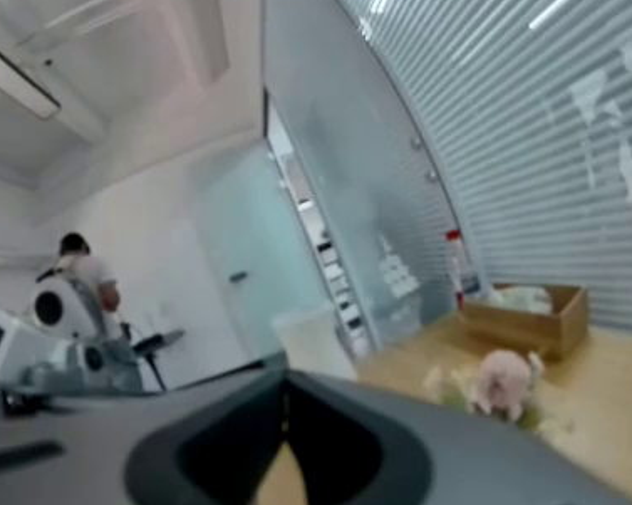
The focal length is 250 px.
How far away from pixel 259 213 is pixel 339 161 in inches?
59.90

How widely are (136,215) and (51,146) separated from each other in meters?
1.575

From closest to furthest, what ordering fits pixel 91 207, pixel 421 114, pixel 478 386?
pixel 478 386, pixel 421 114, pixel 91 207

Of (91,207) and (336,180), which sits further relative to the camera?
(91,207)

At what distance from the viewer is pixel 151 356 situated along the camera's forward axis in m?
1.882

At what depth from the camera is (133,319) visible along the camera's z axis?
2.256 metres

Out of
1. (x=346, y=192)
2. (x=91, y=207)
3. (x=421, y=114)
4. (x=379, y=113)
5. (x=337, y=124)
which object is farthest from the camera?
(x=91, y=207)

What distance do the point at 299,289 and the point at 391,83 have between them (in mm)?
2129

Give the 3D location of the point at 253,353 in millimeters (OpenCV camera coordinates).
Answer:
(-619, 1040, 2449)

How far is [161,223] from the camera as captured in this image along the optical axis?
93.10 inches

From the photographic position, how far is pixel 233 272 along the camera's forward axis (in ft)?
8.033

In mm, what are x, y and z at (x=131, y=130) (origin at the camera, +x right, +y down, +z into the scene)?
(-2158, -1486, 2370)

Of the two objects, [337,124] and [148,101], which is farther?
[148,101]

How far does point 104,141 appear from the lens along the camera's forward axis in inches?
90.77

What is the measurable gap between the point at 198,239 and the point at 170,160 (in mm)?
973

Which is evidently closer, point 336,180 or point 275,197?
point 336,180

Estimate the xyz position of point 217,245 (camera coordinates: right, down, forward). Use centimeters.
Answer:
(-99.7, -6.8, 243.6)

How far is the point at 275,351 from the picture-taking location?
97.85 inches

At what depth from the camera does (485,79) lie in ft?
1.314

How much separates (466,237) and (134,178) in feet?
10.036

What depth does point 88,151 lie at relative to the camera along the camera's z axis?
2264 millimetres

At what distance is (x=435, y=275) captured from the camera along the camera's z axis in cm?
82.5

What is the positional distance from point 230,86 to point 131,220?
195.9 cm
